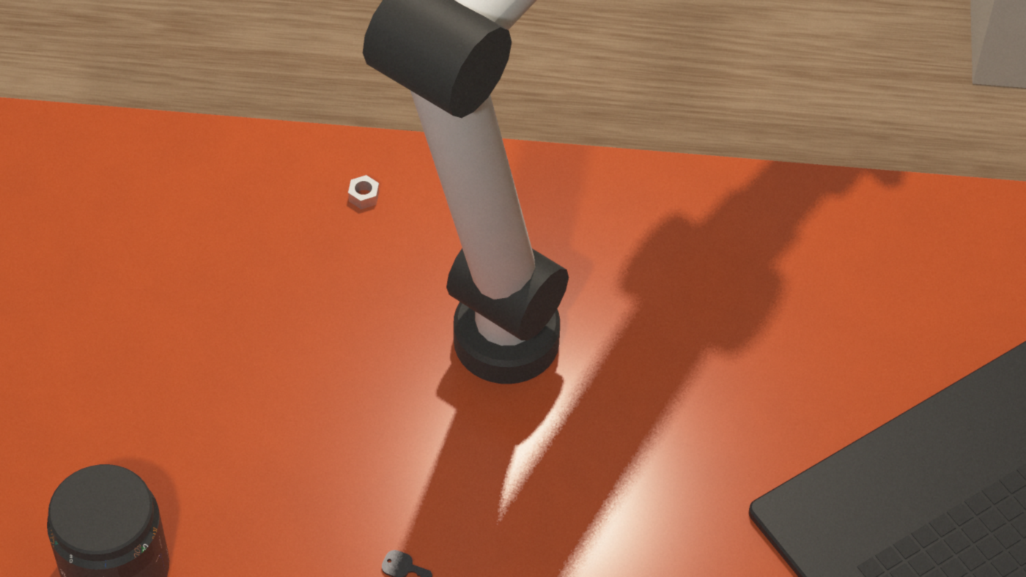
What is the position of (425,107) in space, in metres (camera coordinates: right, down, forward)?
(-0.062, -0.129, 1.691)

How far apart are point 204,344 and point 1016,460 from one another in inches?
27.86

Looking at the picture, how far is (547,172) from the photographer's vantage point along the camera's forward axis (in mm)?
2198

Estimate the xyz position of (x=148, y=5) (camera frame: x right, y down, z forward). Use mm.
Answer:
(-507, -394, 3297)

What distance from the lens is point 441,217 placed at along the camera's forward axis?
2166mm

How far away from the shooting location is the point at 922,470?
6.573ft

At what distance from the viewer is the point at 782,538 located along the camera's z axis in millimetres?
1964

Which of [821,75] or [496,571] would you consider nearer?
[496,571]

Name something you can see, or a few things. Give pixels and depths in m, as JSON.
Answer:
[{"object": "key", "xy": [401, 565], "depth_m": 1.954}]

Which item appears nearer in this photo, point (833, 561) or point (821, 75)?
point (833, 561)

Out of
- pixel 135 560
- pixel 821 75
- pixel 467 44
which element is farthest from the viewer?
pixel 821 75

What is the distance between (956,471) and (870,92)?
129.5cm

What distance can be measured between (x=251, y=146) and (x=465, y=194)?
46.0 cm

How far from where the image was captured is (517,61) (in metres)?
3.25

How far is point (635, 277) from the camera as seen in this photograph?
2.13 metres

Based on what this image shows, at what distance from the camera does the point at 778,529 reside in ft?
6.46

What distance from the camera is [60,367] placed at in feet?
6.78

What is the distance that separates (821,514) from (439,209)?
0.46 metres
